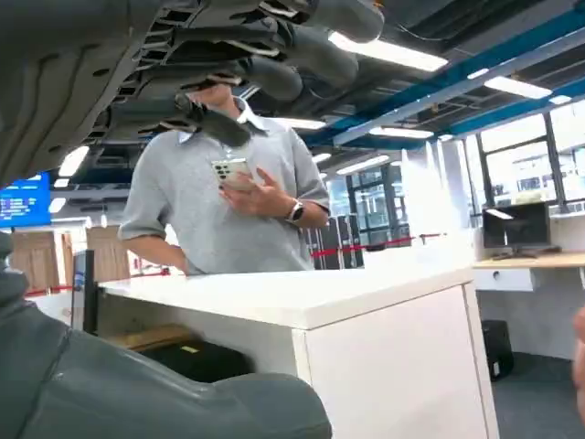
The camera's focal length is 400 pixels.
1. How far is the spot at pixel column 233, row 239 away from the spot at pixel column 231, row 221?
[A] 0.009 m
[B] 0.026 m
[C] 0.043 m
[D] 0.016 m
[C]
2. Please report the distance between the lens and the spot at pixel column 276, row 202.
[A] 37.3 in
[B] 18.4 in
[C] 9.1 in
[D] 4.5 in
[A]
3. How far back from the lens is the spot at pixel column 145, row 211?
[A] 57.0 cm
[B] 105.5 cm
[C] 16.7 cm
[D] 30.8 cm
[B]
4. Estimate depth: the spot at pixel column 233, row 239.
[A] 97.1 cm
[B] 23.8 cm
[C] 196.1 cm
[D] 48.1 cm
[A]
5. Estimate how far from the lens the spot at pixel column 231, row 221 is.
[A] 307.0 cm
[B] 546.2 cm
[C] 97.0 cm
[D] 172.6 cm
[C]
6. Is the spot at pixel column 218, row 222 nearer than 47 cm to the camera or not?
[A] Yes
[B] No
[B]
